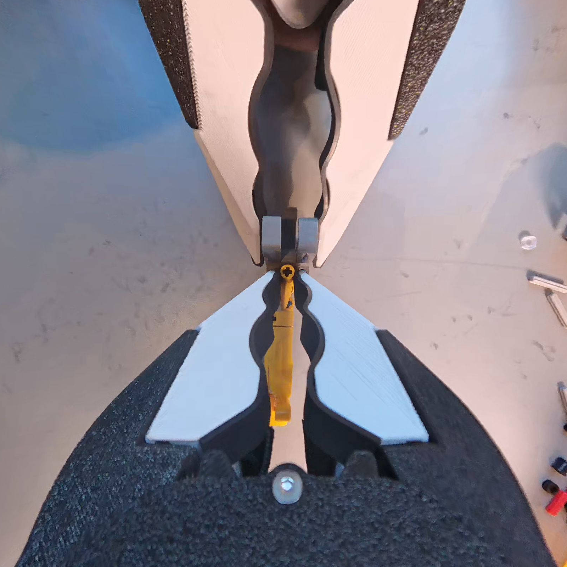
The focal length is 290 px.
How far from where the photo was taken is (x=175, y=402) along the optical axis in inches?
2.75

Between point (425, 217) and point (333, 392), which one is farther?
point (425, 217)

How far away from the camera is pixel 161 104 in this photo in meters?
0.176

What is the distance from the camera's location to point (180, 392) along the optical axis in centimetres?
7.2

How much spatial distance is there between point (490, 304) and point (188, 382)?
18.1 centimetres

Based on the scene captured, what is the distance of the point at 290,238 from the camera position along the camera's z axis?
0.138m

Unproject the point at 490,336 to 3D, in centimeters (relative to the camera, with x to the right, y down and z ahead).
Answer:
(12.8, 3.3, 17.0)

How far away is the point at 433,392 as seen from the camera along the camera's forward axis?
7.1 centimetres

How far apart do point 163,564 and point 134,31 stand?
0.240 m

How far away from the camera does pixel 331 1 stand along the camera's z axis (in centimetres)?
11.1

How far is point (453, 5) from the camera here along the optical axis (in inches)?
3.48

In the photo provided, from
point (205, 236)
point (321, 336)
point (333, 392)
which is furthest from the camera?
point (205, 236)

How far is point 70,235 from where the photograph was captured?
173mm

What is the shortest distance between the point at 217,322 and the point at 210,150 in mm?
66

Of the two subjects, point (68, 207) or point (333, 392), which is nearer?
point (333, 392)

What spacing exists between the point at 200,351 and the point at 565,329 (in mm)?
217

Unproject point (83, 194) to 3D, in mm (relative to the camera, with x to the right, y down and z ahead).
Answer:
(-116, -51, 174)

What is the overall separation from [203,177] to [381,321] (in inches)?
5.38

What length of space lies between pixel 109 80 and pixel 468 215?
0.225 metres

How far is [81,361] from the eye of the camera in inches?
6.70

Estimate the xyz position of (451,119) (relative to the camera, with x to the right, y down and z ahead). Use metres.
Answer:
(0.101, -0.097, 0.175)

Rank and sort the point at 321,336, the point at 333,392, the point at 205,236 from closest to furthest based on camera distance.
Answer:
the point at 333,392
the point at 321,336
the point at 205,236
